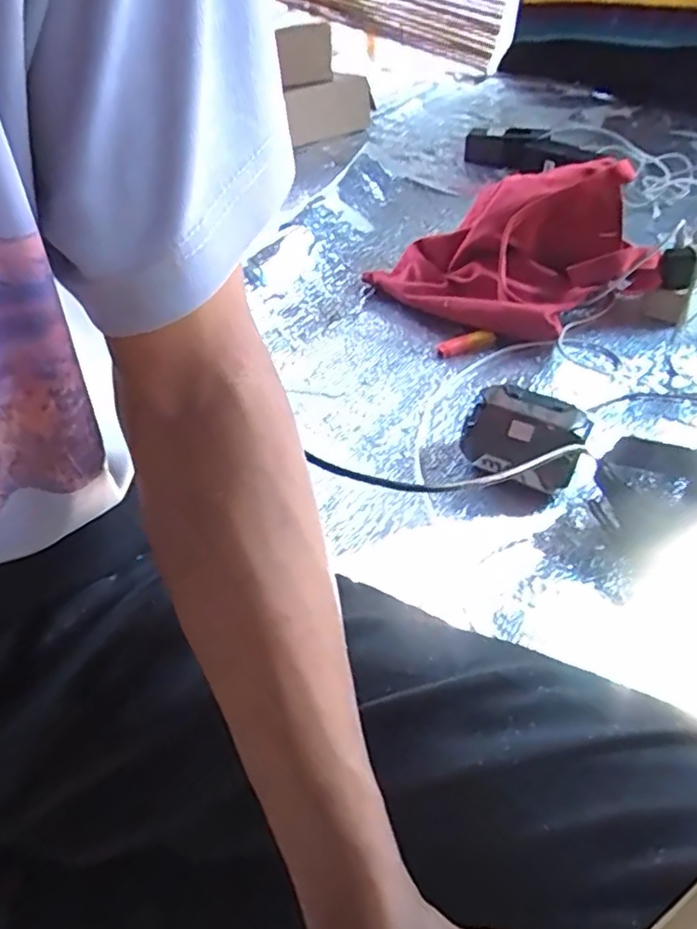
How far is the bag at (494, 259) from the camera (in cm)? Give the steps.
Edge pixels: (387, 297), (633, 167)
True size ≈ 35.1 cm
Size in pixels = √((633 - 387)² + (297 - 167)²) = 278 px
Focal length ≈ 640 px
Depth = focal length · true size / size in pixels = 640 · 35.1 / 278 = 80.8 cm
